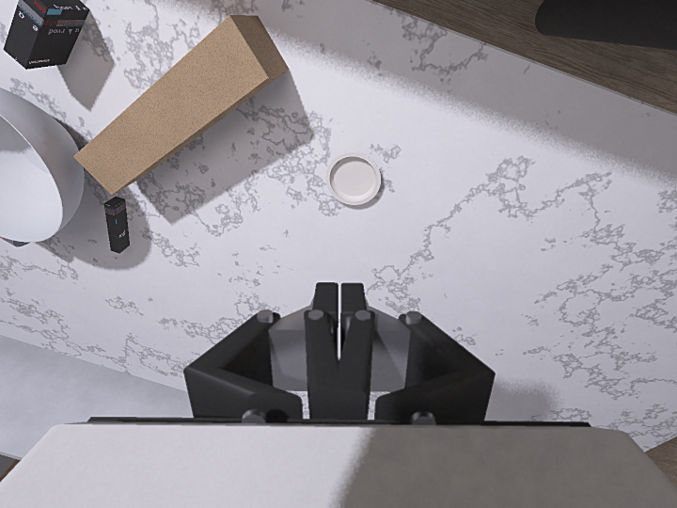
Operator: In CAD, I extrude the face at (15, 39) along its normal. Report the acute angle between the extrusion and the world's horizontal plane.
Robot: 90°.
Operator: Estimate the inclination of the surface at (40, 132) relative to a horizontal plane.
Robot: 76°.
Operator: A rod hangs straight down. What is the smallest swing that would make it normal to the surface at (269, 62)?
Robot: 90°.
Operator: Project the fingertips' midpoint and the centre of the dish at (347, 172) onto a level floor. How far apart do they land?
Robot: 76 millimeters.
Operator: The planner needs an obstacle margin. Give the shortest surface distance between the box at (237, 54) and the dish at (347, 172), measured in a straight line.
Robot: 104 millimeters.
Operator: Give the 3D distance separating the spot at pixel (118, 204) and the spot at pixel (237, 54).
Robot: 312 millimeters.
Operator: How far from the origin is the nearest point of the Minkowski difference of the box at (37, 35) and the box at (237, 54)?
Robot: 87 millimeters.
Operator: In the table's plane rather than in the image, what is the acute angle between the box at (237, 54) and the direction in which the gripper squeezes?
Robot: 32°.
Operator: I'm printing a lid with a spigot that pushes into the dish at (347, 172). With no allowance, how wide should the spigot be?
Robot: 59 millimeters.
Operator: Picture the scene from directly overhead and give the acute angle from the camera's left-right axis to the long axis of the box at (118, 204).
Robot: 73°.
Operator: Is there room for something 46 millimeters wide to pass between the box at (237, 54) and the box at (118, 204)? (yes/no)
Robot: Yes.
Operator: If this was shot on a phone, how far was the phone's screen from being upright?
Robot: 54°.
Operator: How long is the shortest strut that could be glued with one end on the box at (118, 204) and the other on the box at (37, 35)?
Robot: 170 millimeters.
